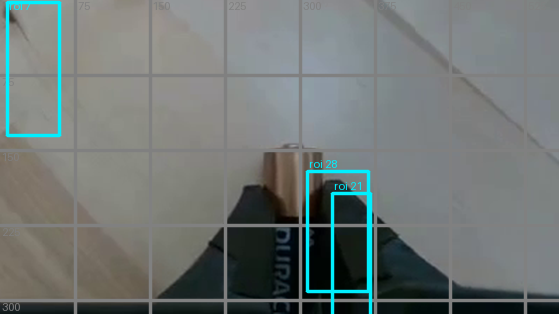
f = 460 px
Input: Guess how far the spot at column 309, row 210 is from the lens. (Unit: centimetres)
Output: It's about 9.8 cm away.
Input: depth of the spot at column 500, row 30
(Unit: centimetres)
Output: About 12.4 cm from the camera.
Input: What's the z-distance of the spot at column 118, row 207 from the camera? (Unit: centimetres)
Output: It's 11.4 cm away.
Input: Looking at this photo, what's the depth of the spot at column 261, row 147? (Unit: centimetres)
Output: It's roughly 11.7 cm from the lens.
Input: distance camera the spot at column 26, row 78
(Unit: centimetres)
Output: Depth: 11.5 cm.
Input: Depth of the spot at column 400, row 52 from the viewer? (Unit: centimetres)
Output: 12.2 cm, roughly.
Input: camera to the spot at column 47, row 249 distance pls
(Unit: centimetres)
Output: It's roughly 11.2 cm from the lens.
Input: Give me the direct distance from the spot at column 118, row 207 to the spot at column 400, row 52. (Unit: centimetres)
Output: I get 8.3 cm.
